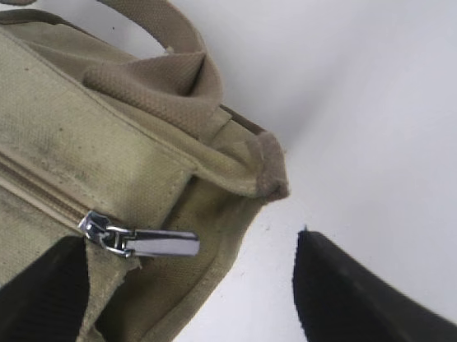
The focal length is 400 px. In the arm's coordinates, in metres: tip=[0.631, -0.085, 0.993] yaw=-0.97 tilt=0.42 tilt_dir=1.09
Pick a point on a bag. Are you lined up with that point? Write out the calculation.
Bag: at (55, 127)
Going straight down, the gripper lands at: (238, 202)
Gap right in the picture ≈ -0.054 m
Gap up in the picture ≈ 0.045 m
Picture right, in the arm's axes = (cos(yaw), sin(yaw)) = (cos(-0.97), sin(-0.97)) = (0.565, -0.825)
Picture up, in the arm's axes = (-sin(yaw), cos(yaw)) = (0.825, 0.565)
Move = gap right × picture right + gap up × picture up = -0.054 × (0.565, -0.825) + 0.045 × (0.825, 0.565) = (0.007, 0.070) m
Target = tip + move = (0.631, -0.085) + (0.007, 0.070) = (0.638, -0.015) m
Distance to move = √(0.007² + 0.070²) = 0.070 m
Lined up (within 0.02 m)? 0.070 ≥ 0.02, so no
